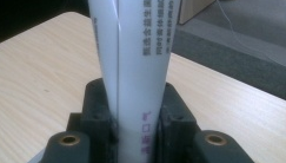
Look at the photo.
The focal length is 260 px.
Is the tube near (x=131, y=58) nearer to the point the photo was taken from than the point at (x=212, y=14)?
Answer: yes
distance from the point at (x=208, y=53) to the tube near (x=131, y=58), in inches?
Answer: ~60.0 inches
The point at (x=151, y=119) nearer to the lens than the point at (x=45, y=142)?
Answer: yes
